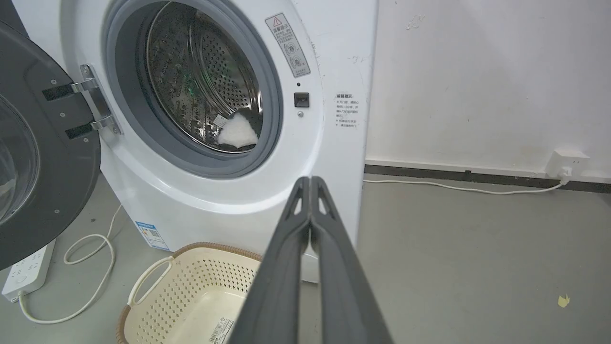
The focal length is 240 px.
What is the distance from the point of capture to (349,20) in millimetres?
261

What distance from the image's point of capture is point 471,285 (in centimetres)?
56.7

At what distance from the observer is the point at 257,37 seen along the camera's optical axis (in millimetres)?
319

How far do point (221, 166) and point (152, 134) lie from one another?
0.522ft

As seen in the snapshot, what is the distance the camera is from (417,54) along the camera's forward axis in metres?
0.720

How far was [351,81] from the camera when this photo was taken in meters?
0.296

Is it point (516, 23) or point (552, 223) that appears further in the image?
point (552, 223)

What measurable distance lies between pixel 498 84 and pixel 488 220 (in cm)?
42.6

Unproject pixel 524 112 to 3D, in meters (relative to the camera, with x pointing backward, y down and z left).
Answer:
(-0.718, -0.179, -0.706)

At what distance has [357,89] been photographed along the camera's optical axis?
0.978 ft

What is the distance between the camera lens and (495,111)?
0.738 meters

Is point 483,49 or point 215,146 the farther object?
point 483,49

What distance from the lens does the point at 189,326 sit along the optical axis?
532mm

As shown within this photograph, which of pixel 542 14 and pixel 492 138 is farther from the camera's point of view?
pixel 492 138

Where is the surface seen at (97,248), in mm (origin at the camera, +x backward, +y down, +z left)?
(-746, 262, 685)

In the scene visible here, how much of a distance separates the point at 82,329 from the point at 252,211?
544 millimetres

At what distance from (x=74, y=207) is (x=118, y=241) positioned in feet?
1.262
